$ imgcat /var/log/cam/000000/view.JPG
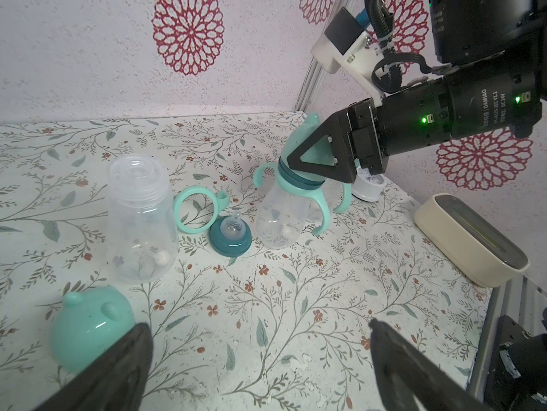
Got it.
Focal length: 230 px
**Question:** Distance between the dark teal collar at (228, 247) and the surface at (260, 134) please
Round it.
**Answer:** About 37cm apart.

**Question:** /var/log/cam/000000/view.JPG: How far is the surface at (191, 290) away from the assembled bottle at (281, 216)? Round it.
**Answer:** Looks like 15cm.

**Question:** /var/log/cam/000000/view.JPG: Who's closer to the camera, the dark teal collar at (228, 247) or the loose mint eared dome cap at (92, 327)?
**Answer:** The nearer one is the loose mint eared dome cap.

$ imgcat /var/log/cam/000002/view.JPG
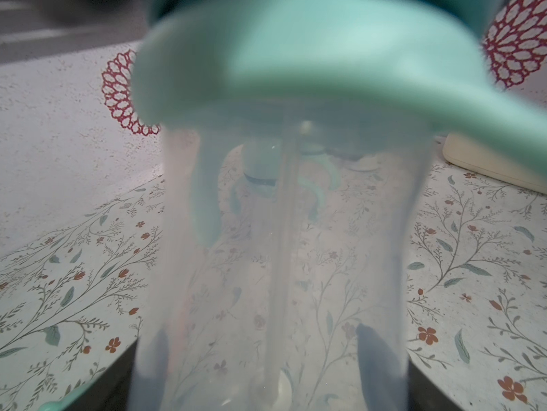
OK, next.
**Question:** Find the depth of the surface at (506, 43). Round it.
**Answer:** I'd say 44cm.

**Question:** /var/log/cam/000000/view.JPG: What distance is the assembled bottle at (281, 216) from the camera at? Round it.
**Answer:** About 34cm from the camera.

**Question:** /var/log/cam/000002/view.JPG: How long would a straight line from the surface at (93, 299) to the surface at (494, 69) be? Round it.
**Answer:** Looks like 80cm.

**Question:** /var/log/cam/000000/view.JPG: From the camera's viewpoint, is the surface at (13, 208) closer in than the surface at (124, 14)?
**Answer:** yes

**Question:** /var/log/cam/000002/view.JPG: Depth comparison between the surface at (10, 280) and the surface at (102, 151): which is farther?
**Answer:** The surface at (102, 151) is further.

